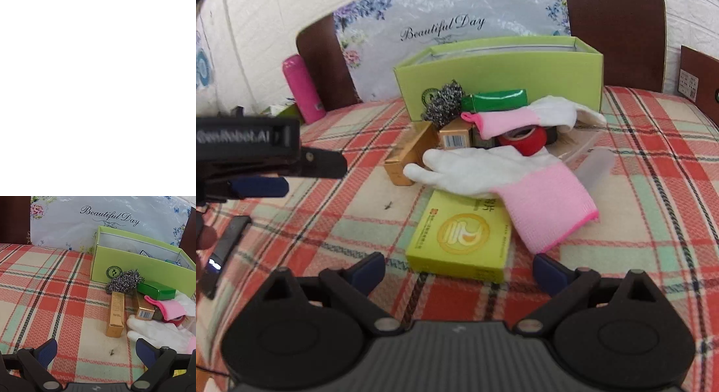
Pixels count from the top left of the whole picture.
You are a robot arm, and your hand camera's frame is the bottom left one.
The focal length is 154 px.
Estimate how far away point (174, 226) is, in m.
0.39
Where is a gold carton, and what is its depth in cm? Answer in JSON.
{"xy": [115, 314], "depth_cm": 24.6}
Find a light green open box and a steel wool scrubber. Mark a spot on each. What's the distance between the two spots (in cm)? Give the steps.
Light green open box: pixel (148, 266), depth ≈ 30.9 cm
Steel wool scrubber: pixel (124, 282), depth ≈ 29.9 cm
Gap in the image plane ≈ 6.6 cm
Depth gap = 30.9 − 29.9 = 1.0 cm
Straight-line distance = √(gap in the image plane² + depth gap²) = √(6.6² + 1.0²) = 6.7 cm
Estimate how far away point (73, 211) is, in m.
0.38
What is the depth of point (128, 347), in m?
0.24
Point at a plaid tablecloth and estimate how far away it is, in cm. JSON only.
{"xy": [19, 295], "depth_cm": 27.4}
